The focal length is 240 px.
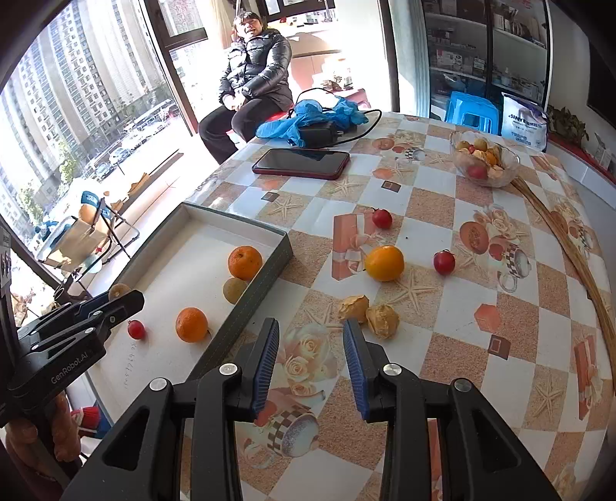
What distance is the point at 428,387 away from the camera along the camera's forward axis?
0.222 feet

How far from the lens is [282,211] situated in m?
0.312

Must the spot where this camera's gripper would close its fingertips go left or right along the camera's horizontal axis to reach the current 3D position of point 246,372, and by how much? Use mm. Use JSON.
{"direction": "left", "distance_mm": 24}

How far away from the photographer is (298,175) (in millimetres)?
355

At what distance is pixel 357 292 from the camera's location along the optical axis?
8.79 inches

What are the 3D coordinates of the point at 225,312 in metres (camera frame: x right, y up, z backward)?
(-0.088, -0.051, -0.233)

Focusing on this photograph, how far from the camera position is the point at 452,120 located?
3.318ft

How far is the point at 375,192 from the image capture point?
11.79 inches

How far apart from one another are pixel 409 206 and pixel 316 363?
21.6cm

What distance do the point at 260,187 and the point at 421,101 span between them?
1399 mm

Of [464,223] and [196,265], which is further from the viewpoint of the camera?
[196,265]

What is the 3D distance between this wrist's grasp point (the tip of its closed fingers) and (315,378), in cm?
8.1

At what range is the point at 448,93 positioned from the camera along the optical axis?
1134 mm

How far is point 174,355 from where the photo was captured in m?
0.210

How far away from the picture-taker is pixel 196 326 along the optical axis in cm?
20.2

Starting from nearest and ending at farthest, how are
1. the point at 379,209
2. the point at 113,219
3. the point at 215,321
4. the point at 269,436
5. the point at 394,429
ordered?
the point at 394,429 → the point at 269,436 → the point at 215,321 → the point at 379,209 → the point at 113,219

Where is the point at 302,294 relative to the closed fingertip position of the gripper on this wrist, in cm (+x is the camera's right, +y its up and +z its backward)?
(-1.0, 0.6, -10.5)

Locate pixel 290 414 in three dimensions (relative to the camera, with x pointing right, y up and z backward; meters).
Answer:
(-0.016, -0.124, -0.168)

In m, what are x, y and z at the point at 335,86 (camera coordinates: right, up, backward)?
(0.121, 0.861, -0.923)

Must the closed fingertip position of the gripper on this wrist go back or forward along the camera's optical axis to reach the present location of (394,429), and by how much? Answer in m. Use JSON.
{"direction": "back", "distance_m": 0.079}

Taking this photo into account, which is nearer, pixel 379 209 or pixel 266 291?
pixel 266 291

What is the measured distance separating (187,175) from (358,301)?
1.934m

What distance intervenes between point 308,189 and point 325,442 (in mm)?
310

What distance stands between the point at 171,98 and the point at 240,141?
0.953 m

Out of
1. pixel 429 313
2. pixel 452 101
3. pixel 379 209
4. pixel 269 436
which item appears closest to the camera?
pixel 269 436

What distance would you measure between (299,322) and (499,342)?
0.640 feet
